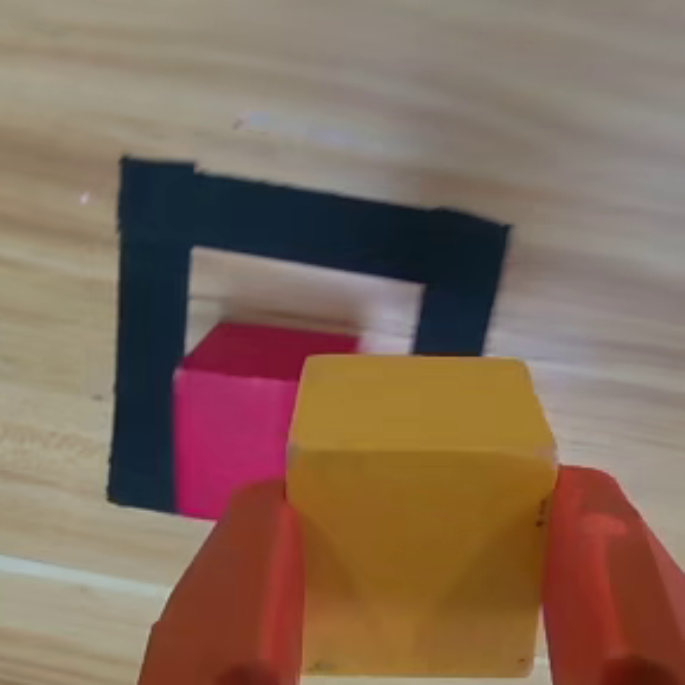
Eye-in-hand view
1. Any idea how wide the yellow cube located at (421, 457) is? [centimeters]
Around 3.6 centimeters, I'd say.
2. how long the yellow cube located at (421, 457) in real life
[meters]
0.052 meters.
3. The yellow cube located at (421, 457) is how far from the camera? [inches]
I'd say 5.2 inches.
